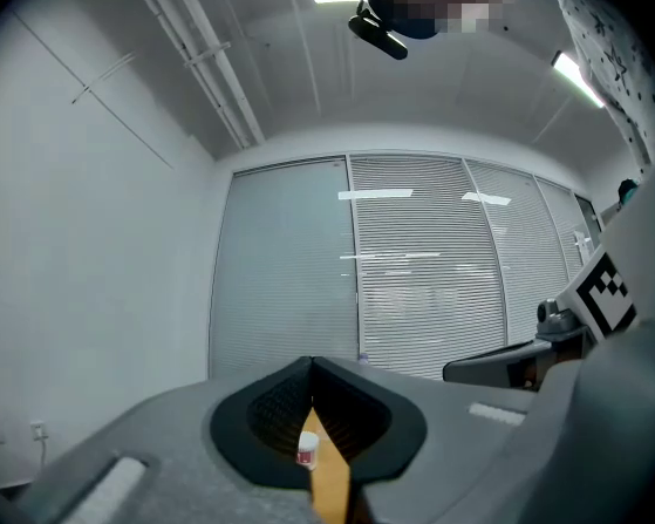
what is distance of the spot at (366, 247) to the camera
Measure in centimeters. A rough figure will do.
Roughly 119cm from the viewpoint.
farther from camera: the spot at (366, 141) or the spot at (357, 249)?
The spot at (366, 141), by depth.
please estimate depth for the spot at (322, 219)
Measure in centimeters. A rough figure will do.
The camera is 128cm from the spot at (322, 219).
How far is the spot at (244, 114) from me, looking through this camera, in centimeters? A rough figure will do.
About 124cm.
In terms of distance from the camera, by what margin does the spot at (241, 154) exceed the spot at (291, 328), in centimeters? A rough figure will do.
About 50cm further away.
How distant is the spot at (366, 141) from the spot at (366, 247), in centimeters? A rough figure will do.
approx 109cm
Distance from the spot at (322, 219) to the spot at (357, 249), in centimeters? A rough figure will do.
Around 34cm.
